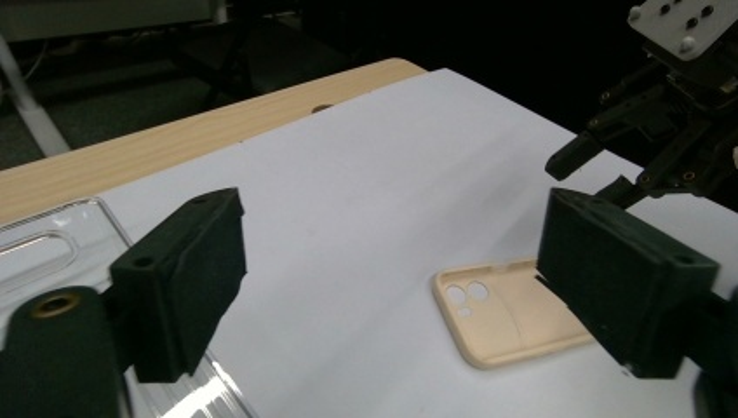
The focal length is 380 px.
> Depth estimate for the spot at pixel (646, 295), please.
69 mm
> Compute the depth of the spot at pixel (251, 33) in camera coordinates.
1135 mm
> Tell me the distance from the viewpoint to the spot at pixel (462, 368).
263 mm
